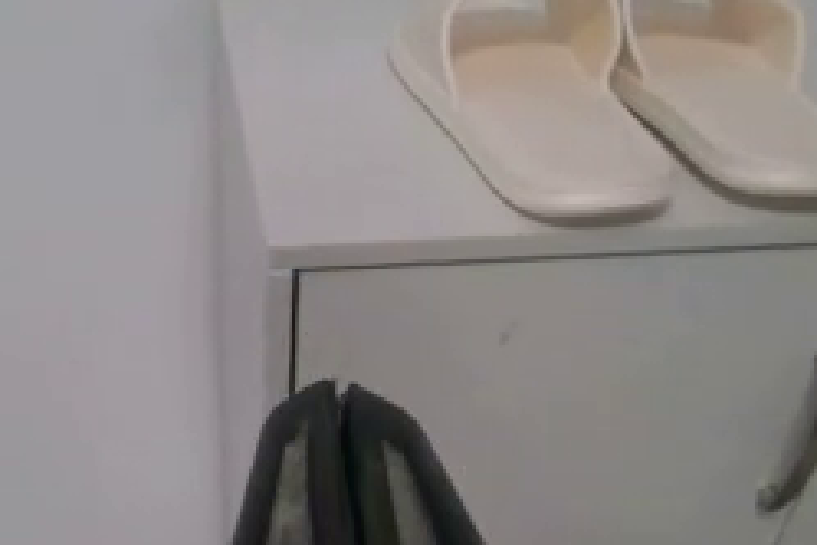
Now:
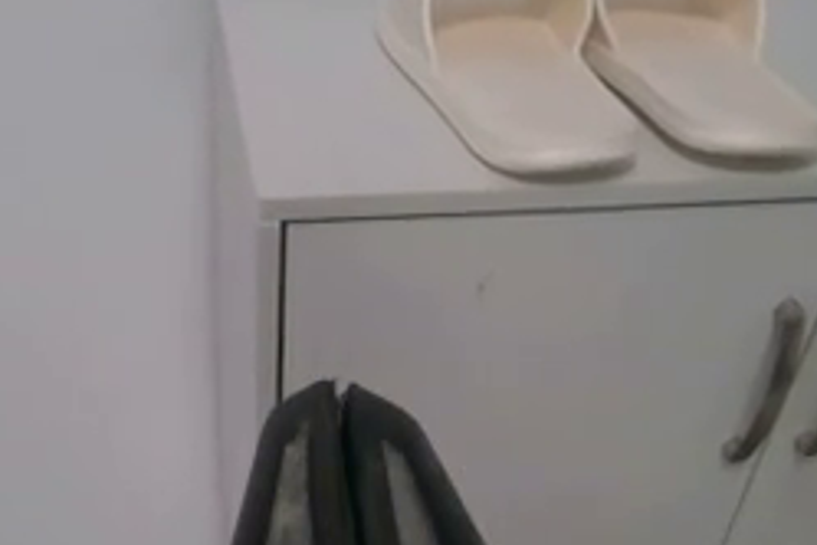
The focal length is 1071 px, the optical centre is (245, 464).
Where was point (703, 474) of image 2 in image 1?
[737, 521]
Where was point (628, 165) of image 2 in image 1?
[663, 208]
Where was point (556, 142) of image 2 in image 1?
[587, 185]
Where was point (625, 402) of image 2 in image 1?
[655, 450]
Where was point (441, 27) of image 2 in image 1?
[459, 55]
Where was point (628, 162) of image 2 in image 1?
[663, 205]
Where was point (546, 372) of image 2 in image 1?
[573, 422]
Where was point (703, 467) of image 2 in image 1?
[737, 514]
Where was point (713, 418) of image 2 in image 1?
[749, 464]
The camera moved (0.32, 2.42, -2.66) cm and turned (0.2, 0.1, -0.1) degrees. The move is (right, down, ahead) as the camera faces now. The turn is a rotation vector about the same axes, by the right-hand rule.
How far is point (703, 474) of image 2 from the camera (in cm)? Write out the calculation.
In image 1: (737, 521)
Lens distortion: small
With the camera's turn undone = (737, 521) rotated by (-0.2, -0.1, 0.1) degrees = (735, 526)
Parallax in y = 526 − 474 = 52 px
Pixels from centre = 526 − 464 = 62 px
Depth = (focal length × move down − pixels from centre × move ahead) / parallax = (1071 × 2.42 − 62 × (-2.66)) / 52 = (2591.82 − (-164.92)) / 52 = 2756.74 / 52 = 53.0 cm
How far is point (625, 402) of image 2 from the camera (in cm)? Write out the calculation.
In image 1: (655, 450)
Lens distortion: small
With the camera's turn undone = (655, 450) rotated by (-0.2, -0.1, 0.1) degrees = (653, 454)
Parallax in y = 454 − 402 = 52 px
Pixels from centre = 454 − 464 = -10 px
Depth = (focal length × move down − pixels from centre × move ahead) / parallax = (1071 × 2.42 − (-10) × (-2.66)) / 52 = (2591.82 − 26.6) / 52 = 2565.22 / 52 = 49.3 cm
